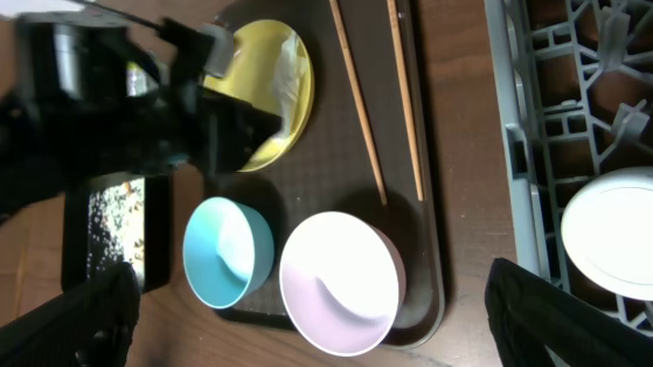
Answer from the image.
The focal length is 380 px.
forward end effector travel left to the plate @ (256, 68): 15.8 inches
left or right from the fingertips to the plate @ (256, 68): left
